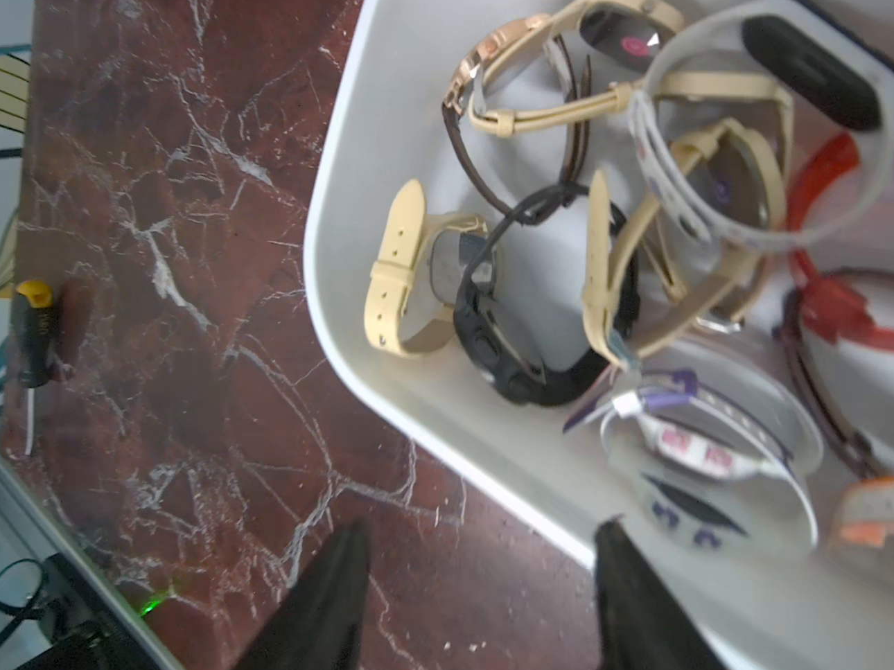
Tell me how far into the scene the beige watch seen at x=414, y=226 sits, measured from the camera. Measure in cm. Leave out the unit.
Answer: 16
lateral delta fingertips to the beige watch seen at x=414, y=226
Measure in cm. Leave out the unit. Count left as positive.
Answer: 2
